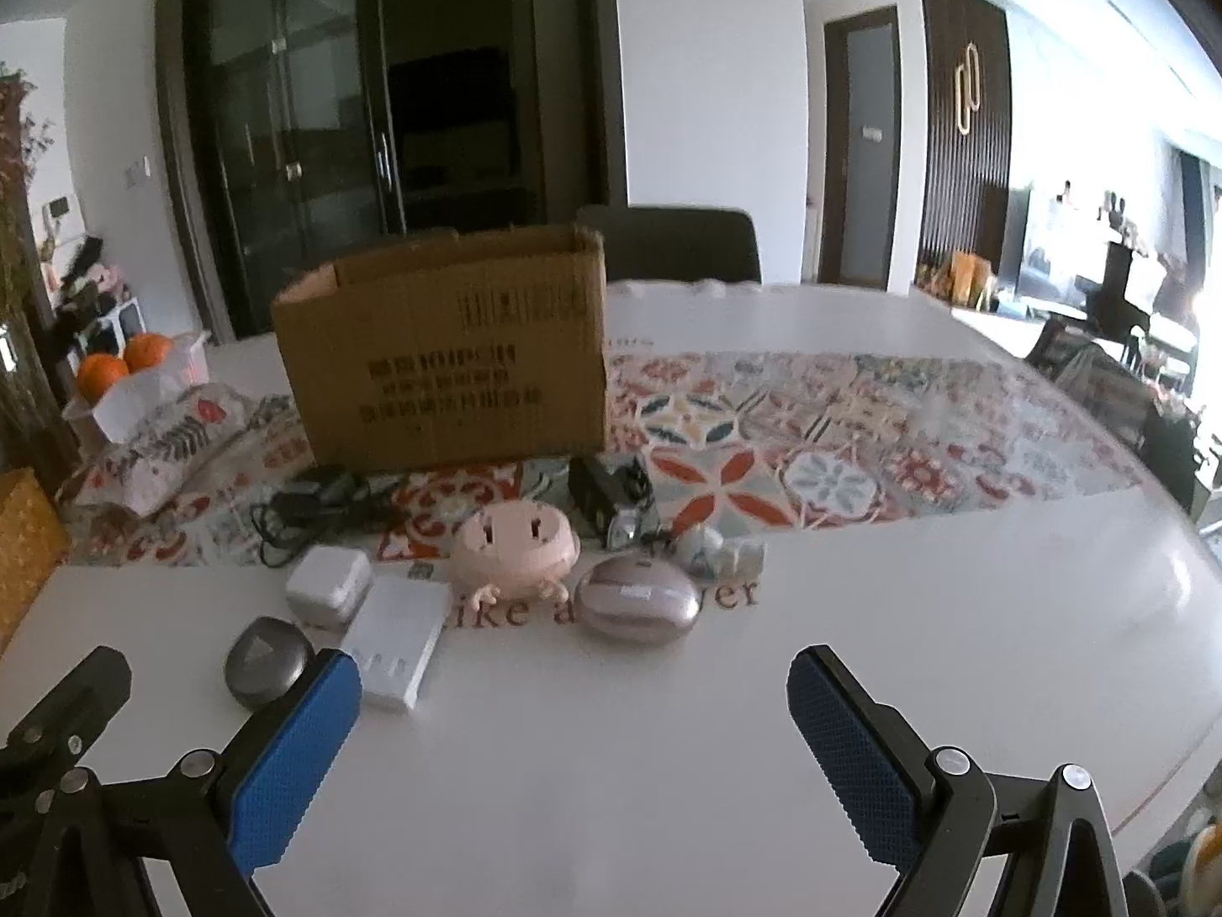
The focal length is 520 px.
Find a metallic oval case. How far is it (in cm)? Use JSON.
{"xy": [637, 599], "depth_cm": 24.5}
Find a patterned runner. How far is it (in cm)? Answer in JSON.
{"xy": [859, 437], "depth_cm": 39.6}
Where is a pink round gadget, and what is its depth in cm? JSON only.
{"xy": [516, 551], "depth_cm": 26.4}
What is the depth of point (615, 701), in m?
0.23
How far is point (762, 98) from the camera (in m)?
1.16
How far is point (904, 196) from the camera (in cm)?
206.6
